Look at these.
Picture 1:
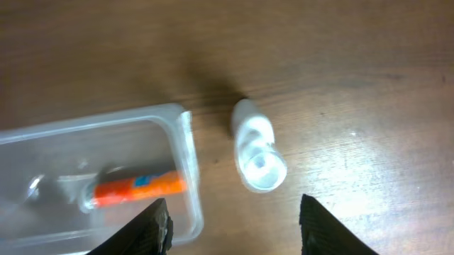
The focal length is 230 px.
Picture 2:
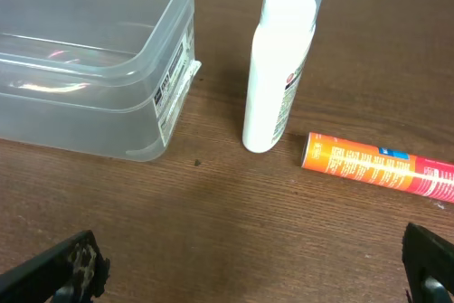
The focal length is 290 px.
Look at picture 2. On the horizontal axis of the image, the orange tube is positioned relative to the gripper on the right.
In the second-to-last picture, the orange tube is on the left.
